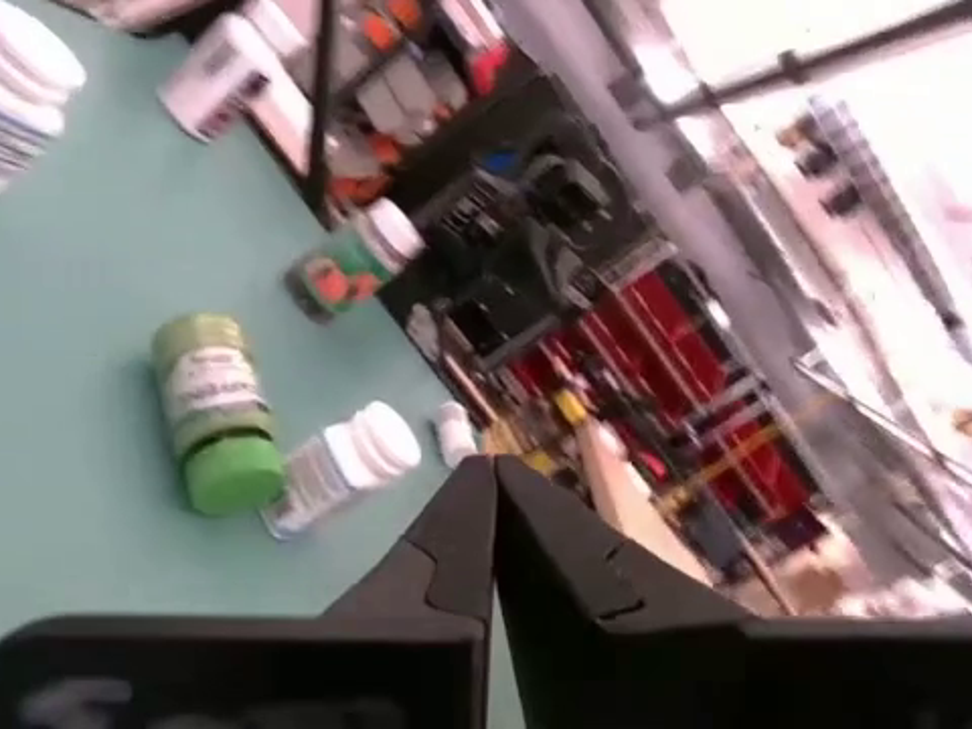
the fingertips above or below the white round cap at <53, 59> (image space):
below
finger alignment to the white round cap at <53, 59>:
169 mm to the left, then 82 mm up
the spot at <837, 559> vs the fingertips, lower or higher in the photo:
lower
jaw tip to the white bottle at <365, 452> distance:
233 mm
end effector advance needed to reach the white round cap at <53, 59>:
211 mm
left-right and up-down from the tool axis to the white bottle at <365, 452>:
40 mm to the left, then 103 mm down
